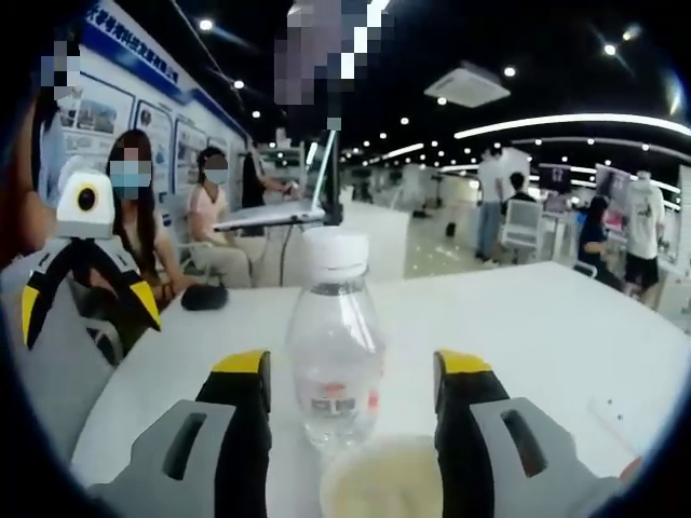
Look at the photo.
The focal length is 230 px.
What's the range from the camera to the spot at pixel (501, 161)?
Around 2614 millimetres
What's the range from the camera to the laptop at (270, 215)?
Around 521 millimetres
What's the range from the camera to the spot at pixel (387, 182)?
Around 4690 millimetres
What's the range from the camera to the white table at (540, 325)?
Around 289 millimetres
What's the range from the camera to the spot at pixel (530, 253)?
Around 2081 millimetres
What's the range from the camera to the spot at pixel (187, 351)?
Around 234 millimetres
